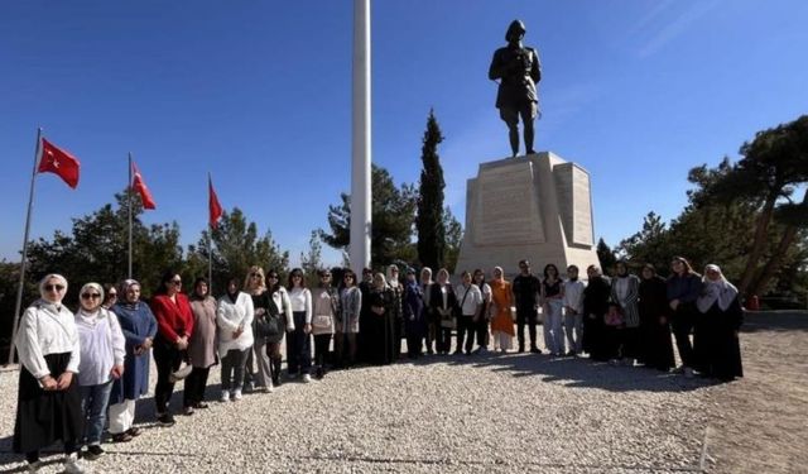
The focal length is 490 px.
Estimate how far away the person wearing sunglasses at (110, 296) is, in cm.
547.7
